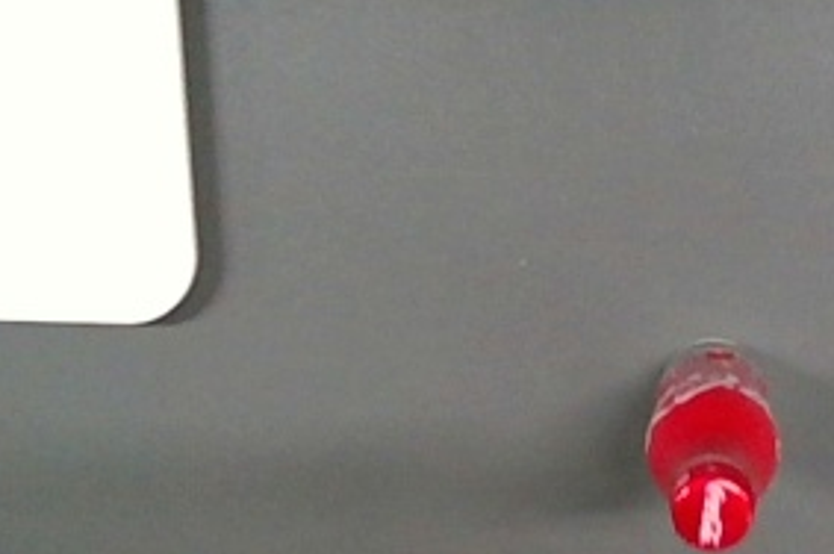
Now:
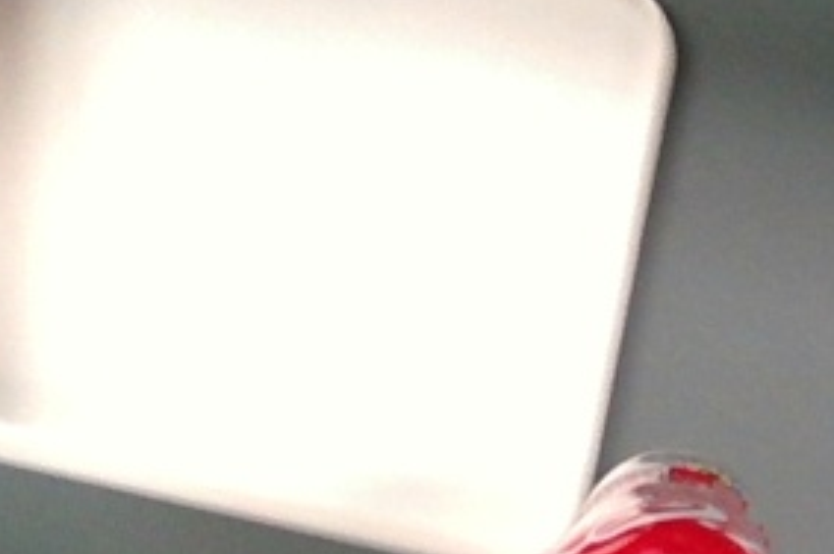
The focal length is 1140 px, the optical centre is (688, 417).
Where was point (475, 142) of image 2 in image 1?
out of view
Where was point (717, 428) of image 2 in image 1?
[301, 143]
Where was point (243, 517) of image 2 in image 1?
out of view
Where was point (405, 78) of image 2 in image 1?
out of view
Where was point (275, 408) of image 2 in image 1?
out of view
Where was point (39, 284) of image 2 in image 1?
out of view
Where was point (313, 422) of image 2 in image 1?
out of view
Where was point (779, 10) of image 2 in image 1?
out of view
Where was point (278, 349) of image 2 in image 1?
out of view
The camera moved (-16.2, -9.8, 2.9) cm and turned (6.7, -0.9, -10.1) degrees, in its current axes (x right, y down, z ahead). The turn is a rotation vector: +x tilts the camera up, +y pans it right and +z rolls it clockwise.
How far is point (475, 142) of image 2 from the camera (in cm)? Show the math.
Same point in image 1: out of view, so can't triangulate
Estimated depth ~ 49.7 cm
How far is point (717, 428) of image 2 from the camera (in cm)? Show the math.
Same point in image 1: (301, 143)
Lens distortion: small
Corrected for the turn = (301, 143) rotated by (-6.7, 0.9, 10.1) degrees = (371, 221)
Shift in x = 371 - 717 = -346 px
Pixels from centre = 371 - 688 = -317 px
Depth = (focal length * move right - pixels from centre * move ahead) / shift = (1140 * (-16.2) - (-317) * 2.9) / (-346) = (-18468 - (-919.3)) / (-346) = -17548.7 / (-346) = 50.7 cm
